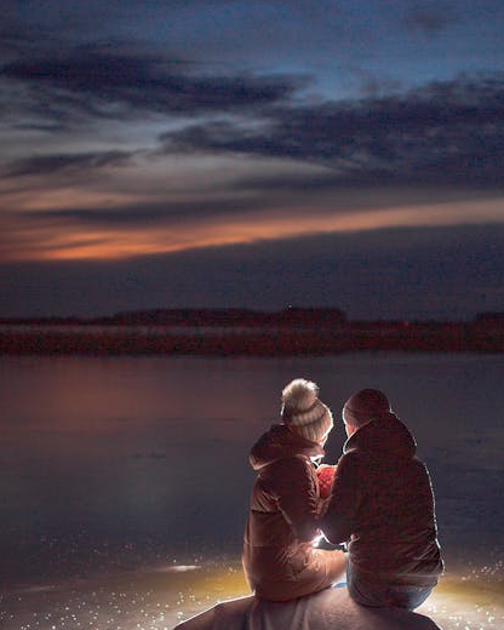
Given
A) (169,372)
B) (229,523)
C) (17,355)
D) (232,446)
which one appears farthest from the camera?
(17,355)

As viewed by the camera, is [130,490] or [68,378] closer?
[130,490]

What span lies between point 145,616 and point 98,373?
42246 millimetres

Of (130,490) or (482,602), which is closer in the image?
(482,602)

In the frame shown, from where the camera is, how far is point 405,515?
20.7 ft

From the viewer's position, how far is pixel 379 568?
625 centimetres

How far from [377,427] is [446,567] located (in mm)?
4547

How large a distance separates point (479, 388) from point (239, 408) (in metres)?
13.8

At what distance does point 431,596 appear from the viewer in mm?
9153

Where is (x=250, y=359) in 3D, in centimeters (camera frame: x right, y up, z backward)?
(-10, -258, -6856)

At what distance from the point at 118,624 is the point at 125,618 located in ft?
0.59

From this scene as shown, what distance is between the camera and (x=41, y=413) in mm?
28132

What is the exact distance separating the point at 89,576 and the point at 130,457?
9055 mm

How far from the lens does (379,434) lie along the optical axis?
6.30m

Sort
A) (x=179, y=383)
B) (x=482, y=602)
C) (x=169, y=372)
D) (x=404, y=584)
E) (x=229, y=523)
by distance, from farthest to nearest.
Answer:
(x=169, y=372) > (x=179, y=383) > (x=229, y=523) > (x=482, y=602) > (x=404, y=584)

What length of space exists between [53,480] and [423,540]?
35.3 ft

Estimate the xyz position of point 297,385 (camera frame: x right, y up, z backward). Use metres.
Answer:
(0.25, -0.40, -6.55)

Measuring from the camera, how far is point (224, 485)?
15703 millimetres

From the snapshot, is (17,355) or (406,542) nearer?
(406,542)

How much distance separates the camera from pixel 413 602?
631 centimetres

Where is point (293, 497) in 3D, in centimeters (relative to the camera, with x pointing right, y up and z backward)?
(23, -100, -639)

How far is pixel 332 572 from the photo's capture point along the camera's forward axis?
662cm

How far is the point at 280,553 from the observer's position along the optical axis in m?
6.37
